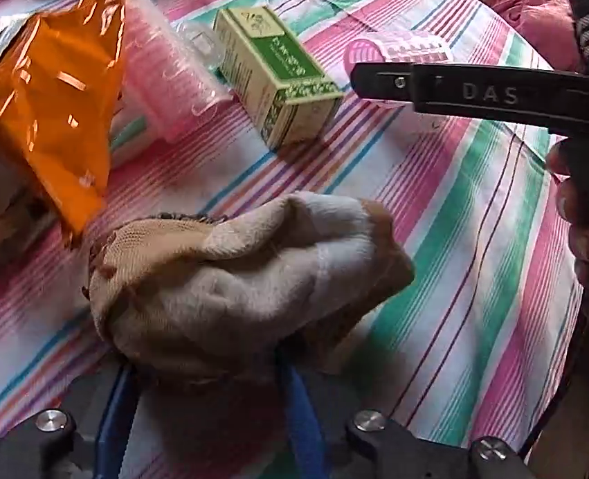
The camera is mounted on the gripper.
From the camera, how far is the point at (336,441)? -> 7.9 centimetres
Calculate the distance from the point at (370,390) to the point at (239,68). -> 14.7 centimetres
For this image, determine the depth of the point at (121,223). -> 14.6 centimetres
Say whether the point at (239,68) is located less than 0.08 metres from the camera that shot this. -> no
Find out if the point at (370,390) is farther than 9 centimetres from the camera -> yes
